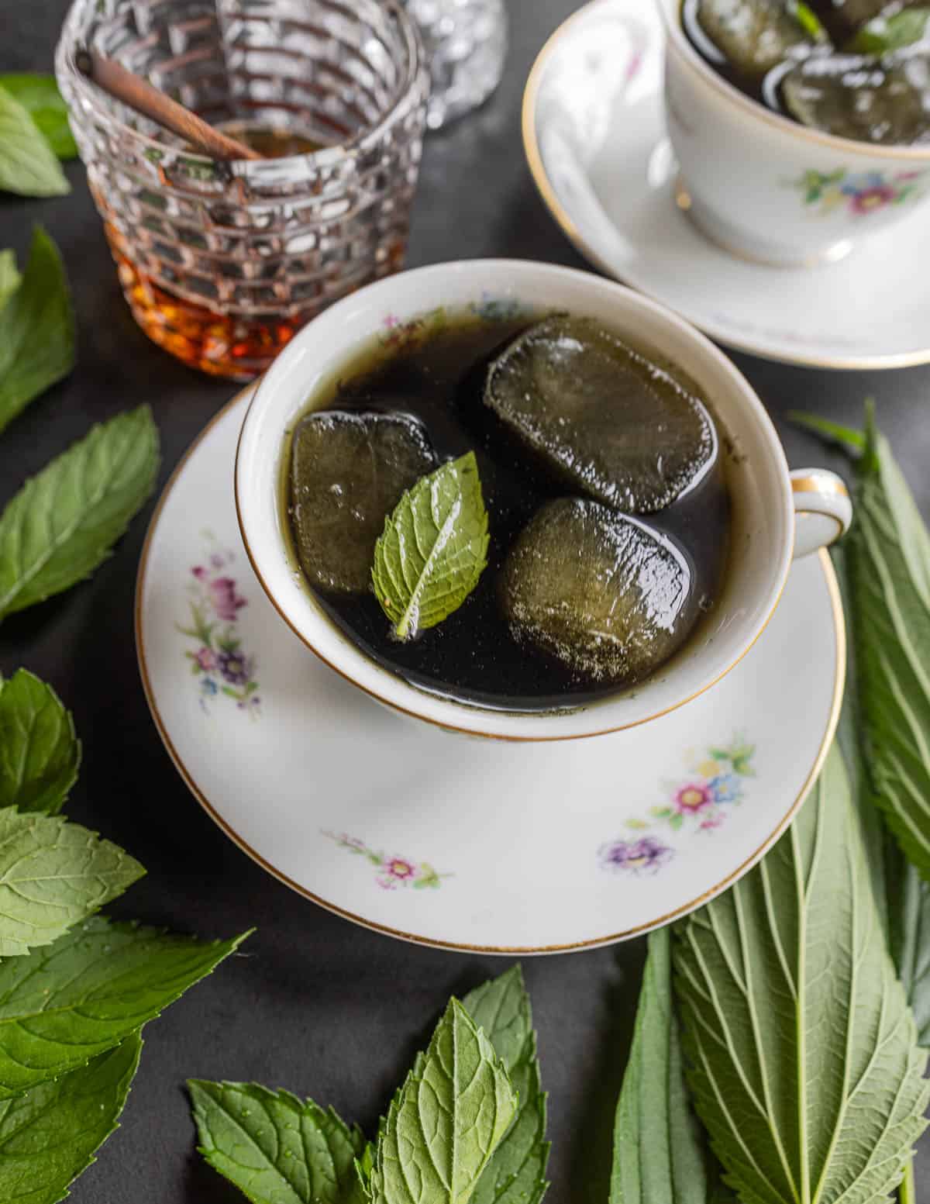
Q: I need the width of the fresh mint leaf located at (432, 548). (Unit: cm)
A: Approximately 1.9cm.
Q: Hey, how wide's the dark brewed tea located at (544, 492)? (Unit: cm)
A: Roughly 8.4cm.
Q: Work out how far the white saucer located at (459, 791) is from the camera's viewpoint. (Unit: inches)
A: It's about 13.0in away.
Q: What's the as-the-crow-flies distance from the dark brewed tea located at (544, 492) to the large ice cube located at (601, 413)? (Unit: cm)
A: Close to 1.9cm.
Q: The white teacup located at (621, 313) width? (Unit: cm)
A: About 8.4cm across.
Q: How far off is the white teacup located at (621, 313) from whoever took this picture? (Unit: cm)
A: Estimated at 32.9cm.
